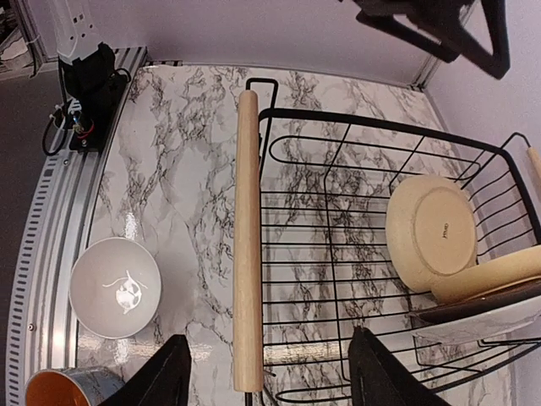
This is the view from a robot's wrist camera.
> Pixel (90, 271) is how far from pixel (73, 324)? Report lengths in cm. Answer in a sentence.
It's about 9.2 cm.
> Pixel (359, 52) is how far from pixel (220, 353)? Report lengths in cm. Answer in a sentence.
It's about 71.3 cm.
> Pixel (203, 17) is how far from pixel (165, 153)? Report lengths in cm. Answer in a sentence.
It's about 34.0 cm.
